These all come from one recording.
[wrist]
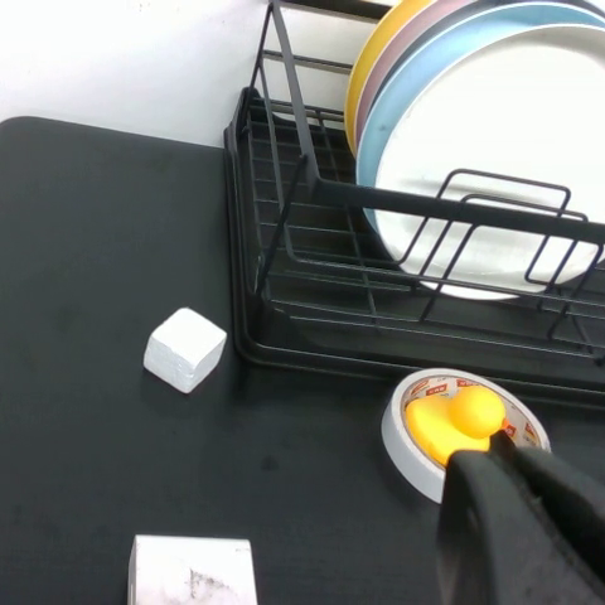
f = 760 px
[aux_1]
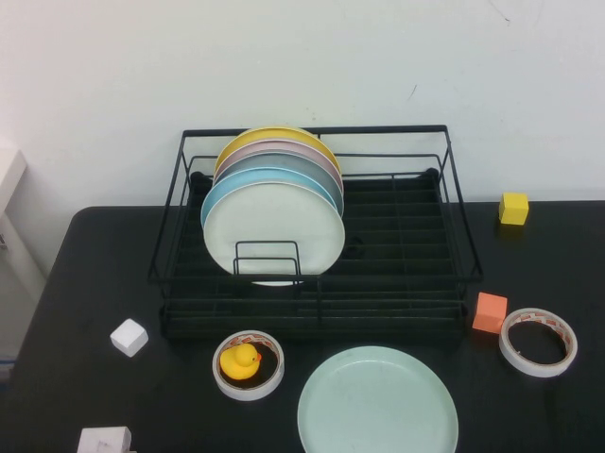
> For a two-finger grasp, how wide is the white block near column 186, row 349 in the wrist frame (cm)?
4.4 centimeters
